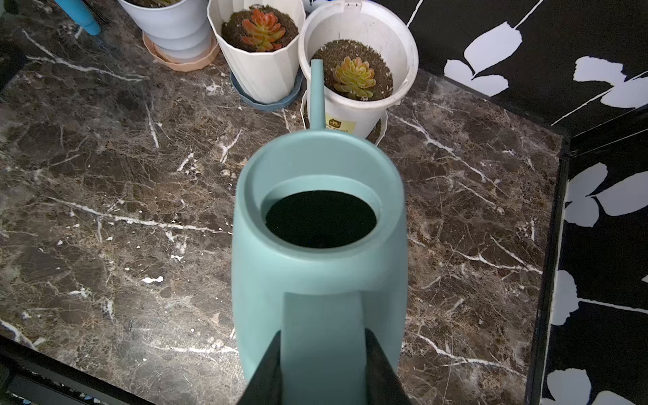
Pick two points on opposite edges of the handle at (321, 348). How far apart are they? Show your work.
Real size ≈ 2.6 cm
Edge pixels: (280, 348), (365, 348)
Size in pixels = 365 − 280 = 85 px
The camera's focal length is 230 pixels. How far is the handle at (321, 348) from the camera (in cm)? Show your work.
Distance = focal length × real size ÷ size in pixels = 230 × 2.6 ÷ 85 = 7.0 cm
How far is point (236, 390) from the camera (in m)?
0.337
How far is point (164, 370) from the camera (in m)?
0.332
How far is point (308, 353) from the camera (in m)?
0.068
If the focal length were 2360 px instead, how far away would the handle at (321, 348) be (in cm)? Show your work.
Distance = focal length × real size ÷ size in pixels = 2360 × 2.6 ÷ 85 = 72.2 cm
